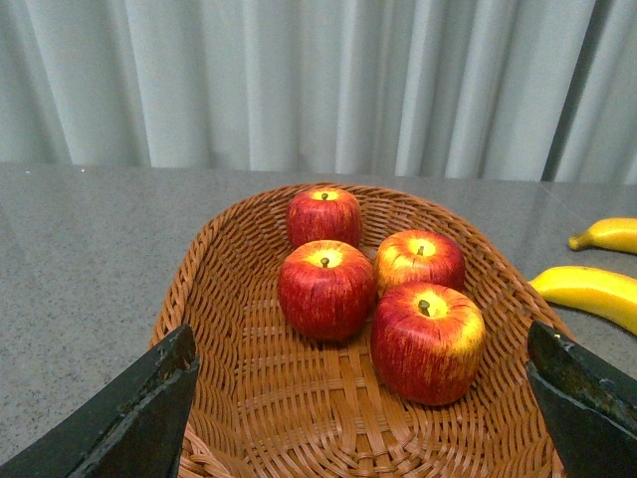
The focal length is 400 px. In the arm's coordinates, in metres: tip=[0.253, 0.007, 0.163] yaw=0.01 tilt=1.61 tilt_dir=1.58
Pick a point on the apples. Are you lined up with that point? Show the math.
Apples: pixel (429, 340)
Going straight down, the gripper lands: below the image
Gap right in the image ~ 0.055 m
Gap up in the image ~ 0.088 m
Image right, in the arm's axes = (cos(yaw), sin(yaw)) = (cos(0.01), sin(0.01)) = (1.000, 0.010)
Image up, in the arm's axes = (-sin(yaw), cos(yaw)) = (-0.010, 1.000)
Move = gap right * image right + gap up * image up = 0.055 * (1.000, 0.010) + 0.088 * (-0.010, 1.000) = (0.054, 0.089) m
New position = tip + move = (0.253, 0.007) + (0.054, 0.089) = (0.307, 0.096) m
Distance to move = sqrt(0.054**2 + 0.089**2) = 0.104 m
Lined up (within 0.02 m)? 0.104 >= 0.02, so no
